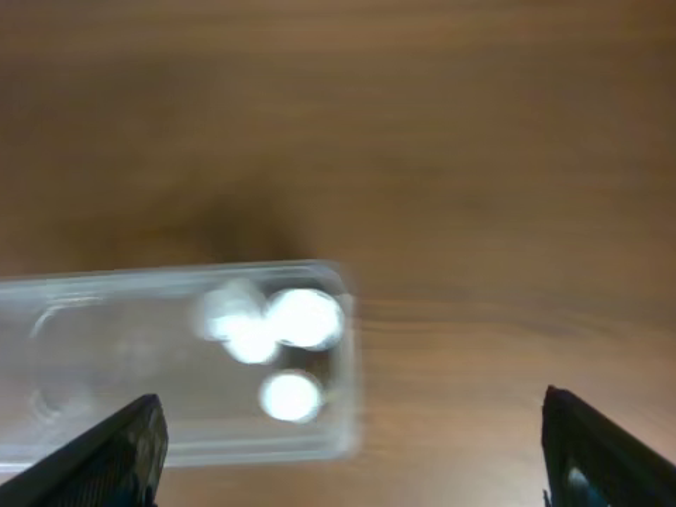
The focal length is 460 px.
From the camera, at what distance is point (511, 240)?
1.333 feet

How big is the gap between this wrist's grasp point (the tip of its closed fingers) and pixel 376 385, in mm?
314

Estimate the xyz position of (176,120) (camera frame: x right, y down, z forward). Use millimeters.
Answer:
(-158, -130, 445)

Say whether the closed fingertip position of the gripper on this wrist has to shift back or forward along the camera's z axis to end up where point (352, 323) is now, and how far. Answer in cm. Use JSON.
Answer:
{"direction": "forward", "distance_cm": 31.0}

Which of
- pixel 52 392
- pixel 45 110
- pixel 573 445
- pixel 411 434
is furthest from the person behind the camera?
pixel 45 110

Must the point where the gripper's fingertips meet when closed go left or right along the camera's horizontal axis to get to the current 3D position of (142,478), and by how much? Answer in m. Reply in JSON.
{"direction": "left", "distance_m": 0.036}

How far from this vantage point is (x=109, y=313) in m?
0.42

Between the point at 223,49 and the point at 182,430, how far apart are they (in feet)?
1.19

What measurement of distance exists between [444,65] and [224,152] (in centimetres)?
22.6

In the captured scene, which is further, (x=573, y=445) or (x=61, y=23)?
(x=61, y=23)

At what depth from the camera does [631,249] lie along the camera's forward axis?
0.40 m

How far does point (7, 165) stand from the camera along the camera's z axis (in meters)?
0.45

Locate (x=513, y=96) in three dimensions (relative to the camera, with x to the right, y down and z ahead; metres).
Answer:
(0.164, -0.147, 0.426)

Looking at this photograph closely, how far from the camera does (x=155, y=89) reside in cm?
45.2

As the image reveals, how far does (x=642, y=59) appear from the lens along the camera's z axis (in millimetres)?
422

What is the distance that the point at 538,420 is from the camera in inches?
15.08

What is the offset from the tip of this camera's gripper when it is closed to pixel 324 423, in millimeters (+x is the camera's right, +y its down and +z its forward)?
(-11, 112, 300)

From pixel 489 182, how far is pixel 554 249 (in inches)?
3.24

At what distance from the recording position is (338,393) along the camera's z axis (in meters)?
0.40

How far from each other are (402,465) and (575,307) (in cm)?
20.1

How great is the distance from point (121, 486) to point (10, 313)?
44.2 centimetres

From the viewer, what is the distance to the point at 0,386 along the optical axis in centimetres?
41.9

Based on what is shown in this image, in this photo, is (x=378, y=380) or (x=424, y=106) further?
(x=424, y=106)

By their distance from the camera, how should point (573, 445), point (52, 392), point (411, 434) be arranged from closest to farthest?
1. point (573, 445)
2. point (411, 434)
3. point (52, 392)

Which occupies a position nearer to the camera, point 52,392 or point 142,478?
point 142,478

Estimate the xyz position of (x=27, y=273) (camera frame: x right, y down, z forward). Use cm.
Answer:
(-29.7, 2.0, 43.3)

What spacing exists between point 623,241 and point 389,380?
239mm
